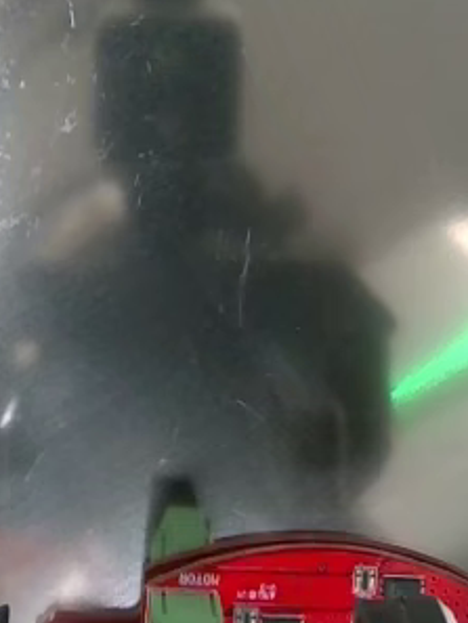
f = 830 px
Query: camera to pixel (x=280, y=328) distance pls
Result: 11.9cm
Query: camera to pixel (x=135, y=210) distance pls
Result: 11.3cm
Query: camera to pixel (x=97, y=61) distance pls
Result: 10.6cm
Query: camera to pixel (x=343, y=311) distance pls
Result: 11.9cm
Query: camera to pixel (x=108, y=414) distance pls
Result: 12.1cm
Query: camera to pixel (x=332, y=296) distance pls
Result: 11.8cm
